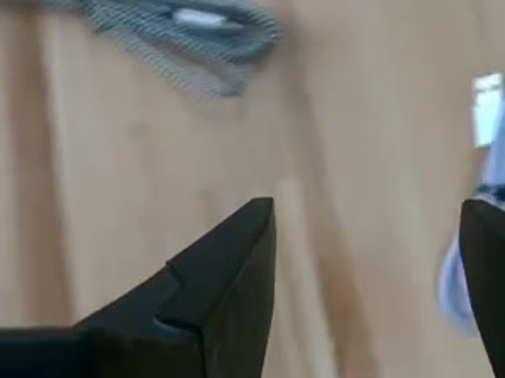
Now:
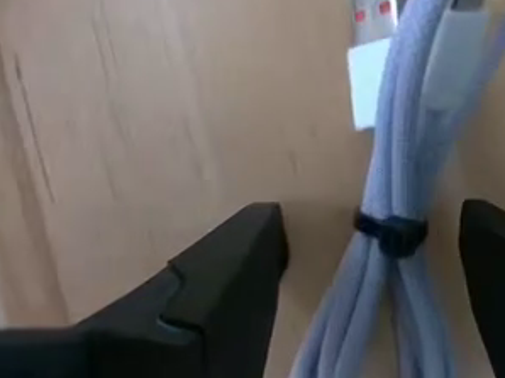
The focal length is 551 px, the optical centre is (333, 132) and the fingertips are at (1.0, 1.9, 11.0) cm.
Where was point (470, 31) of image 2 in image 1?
out of view
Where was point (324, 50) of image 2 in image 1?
[456, 110]
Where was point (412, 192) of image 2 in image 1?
out of view
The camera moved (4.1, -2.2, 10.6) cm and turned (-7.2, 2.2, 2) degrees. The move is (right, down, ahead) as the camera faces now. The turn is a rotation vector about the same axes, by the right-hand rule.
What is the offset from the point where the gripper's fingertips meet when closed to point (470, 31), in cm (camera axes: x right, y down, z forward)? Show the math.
Same point in image 1: out of view, so can't triangulate
Depth by eye ≈ 9.4 cm
Right of the camera = (x - centre x) · depth / focal length = (470 - 333) · 9.4 / 551 = 2.3 cm
Down from the camera = (y - centre y) · depth / focal length = (31 - 132) · 9.4 / 551 = -1.7 cm
From the fingertips = (right, down, depth) - fingertips = (2.3, -1.7, 9.4) - (1.0, 1.9, 11.0) = (1.3, -3.6, -1.6) cm
Would the fingertips close on that exact spot? no
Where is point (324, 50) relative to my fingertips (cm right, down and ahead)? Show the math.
Same point in image 1: (456, 110)
Lens distortion: small
With the camera's turn undone = (456, 110) rotated by (7.2, -2.2, -2) degrees = (433, 36)
Shift in x = 433 - 324 = 109 px
Pixels from centre = 433 - 333 = 100 px
Depth = (focal length · move right - pixels from centre · move ahead) / shift = (551 · 4.1 - 100 · 10.6) / 109 = (2259.1 - 1060) / 109 = 1199.1 / 109 = 11.0 cm
Right of the camera = (x - centre x) · depth / focal length = (324 - 333) · 11.0 / 551 = -0.2 cm
Down from the camera = (y - centre y) · depth / focal length = (50 - 132) · 11.0 / 551 = -1.6 cm
From the fingertips = (right, down, depth) - fingertips = (-0.2, -1.6, 11.0) - (1.0, 1.9, 11.0) = (-1.2, -3.5, 0.0) cm
Would the fingertips close on that exact spot? no
